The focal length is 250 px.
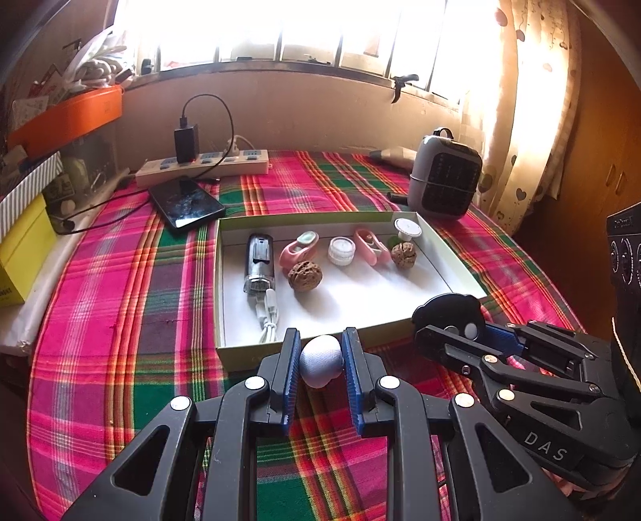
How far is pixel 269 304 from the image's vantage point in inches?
7.53

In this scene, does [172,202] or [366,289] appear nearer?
[366,289]

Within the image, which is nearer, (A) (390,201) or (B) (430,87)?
(A) (390,201)

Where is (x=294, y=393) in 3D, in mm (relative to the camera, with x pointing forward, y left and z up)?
(84, 10, -45)

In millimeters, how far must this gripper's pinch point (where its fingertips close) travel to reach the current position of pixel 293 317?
75

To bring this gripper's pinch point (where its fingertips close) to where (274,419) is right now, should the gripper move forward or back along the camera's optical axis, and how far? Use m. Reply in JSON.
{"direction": "back", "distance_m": 0.063}

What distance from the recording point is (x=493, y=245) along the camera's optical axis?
0.35 m

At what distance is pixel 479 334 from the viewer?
123 mm

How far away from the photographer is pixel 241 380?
0.516 ft

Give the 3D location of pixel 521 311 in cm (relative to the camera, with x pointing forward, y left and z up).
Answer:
(24.3, -26.6, -5.2)

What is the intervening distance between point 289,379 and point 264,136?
1.855 feet

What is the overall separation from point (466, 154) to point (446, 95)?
1.488 ft

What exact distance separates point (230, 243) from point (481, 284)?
308 millimetres

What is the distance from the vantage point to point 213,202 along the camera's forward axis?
0.981 ft

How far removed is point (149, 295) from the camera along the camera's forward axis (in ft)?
0.64

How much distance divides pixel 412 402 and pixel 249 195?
1.120ft

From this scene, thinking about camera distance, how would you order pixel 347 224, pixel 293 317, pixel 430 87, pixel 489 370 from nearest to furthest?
pixel 489 370 → pixel 293 317 → pixel 347 224 → pixel 430 87

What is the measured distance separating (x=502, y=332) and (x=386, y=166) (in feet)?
1.66

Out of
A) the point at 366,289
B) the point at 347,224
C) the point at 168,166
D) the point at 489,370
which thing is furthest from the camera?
the point at 168,166

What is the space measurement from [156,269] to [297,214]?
16.2 centimetres

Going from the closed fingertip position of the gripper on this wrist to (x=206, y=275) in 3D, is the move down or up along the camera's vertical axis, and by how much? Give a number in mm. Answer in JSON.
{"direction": "up", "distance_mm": 32}

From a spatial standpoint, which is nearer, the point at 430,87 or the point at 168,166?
the point at 168,166

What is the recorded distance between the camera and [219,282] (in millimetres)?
195

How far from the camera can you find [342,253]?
0.807 feet

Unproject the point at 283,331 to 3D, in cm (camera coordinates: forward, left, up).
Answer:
(19.1, 2.9, -4.7)

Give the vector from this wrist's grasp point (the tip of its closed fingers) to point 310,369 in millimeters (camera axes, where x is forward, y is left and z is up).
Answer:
(-29, 4, -7)

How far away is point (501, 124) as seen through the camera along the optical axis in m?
0.36
